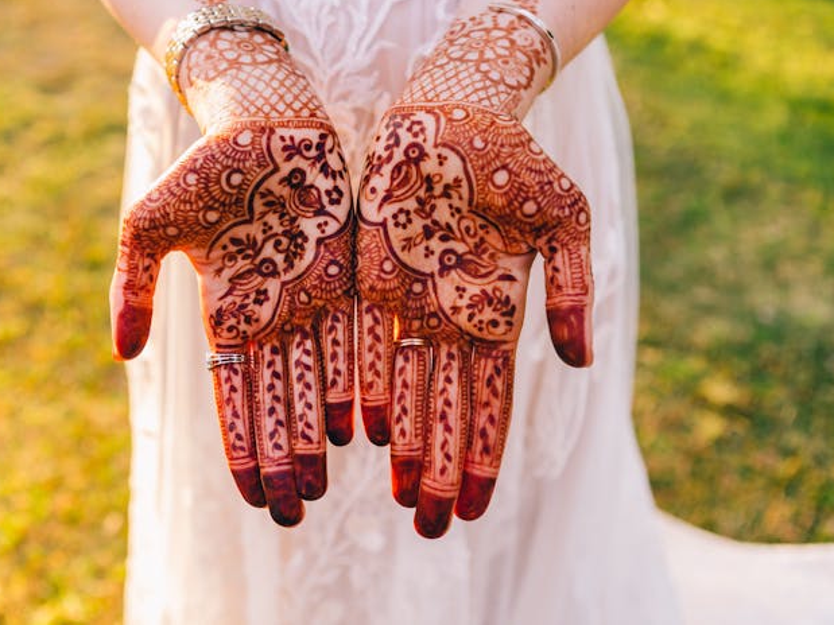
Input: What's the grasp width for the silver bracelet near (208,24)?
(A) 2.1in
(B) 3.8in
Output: (A)
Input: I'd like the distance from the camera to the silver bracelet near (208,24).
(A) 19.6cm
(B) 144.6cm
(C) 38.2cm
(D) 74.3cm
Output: (D)
